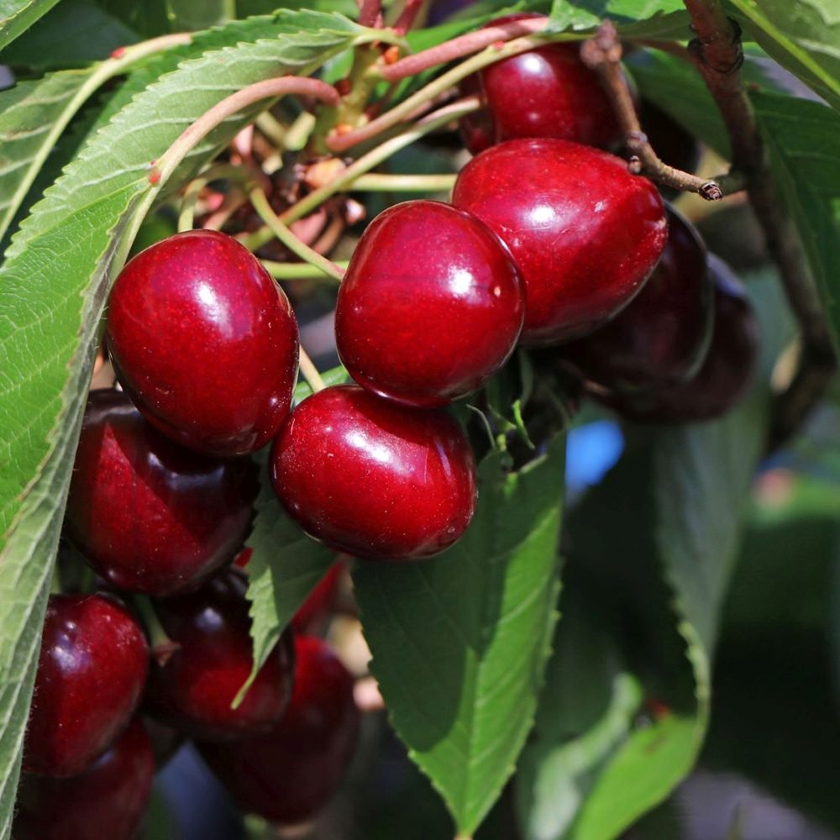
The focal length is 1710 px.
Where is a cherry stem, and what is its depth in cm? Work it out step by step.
Position in the image: (366, 165)
Edge pixels: (244, 244), (475, 97)
Size in pixels = √((475 − 244)² + (244 − 97)²) = 274 px
True size ≈ 3.1 cm
Distance = focal length × true size / size in pixels = 1710 × 3.1 / 274 = 19.3 cm
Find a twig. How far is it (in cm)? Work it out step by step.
Position in the image: (634, 134)
Edge pixels: (584, 42), (706, 200)
Size in pixels = √((706 − 584)² + (200 − 42)²) = 200 px
True size ≈ 2.1 cm
Distance = focal length × true size / size in pixels = 1710 × 2.1 / 200 = 18.0 cm
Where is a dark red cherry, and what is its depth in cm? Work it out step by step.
Position in the image: (204, 343)
Edge pixels: (164, 240), (248, 450)
Size in pixels = √((248 − 164)² + (450 − 240)²) = 226 px
True size ≈ 2.2 cm
Distance = focal length × true size / size in pixels = 1710 × 2.2 / 226 = 16.6 cm
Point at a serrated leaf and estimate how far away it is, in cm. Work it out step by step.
Position in the image: (660, 600)
Edge pixels: (572, 839), (765, 280)
Size in pixels = √((765 − 572)² + (839 − 280)²) = 591 px
True size ≈ 8.9 cm
Distance = focal length × true size / size in pixels = 1710 × 8.9 / 591 = 25.8 cm
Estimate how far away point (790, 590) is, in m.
0.31
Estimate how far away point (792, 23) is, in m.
0.16
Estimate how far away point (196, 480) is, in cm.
17.8
